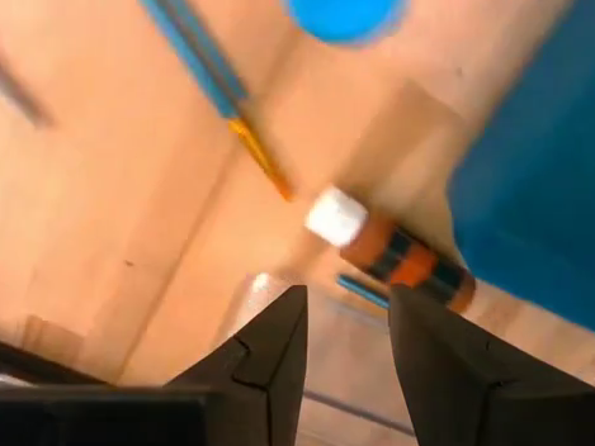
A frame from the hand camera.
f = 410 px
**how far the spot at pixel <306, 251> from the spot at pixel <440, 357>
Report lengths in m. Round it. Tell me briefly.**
Best guess: 0.18 metres.

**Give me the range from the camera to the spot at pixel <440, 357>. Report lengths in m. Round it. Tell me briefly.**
0.07 metres.

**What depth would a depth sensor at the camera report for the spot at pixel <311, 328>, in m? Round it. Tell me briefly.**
Roughly 0.27 metres from the viewpoint.

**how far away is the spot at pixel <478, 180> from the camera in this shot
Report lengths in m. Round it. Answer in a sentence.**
The camera is 0.22 metres from the spot at pixel <478, 180>.

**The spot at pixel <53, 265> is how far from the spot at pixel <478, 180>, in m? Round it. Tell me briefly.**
About 0.26 metres.

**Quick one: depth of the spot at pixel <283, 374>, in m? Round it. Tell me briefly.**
About 0.07 metres from the camera.

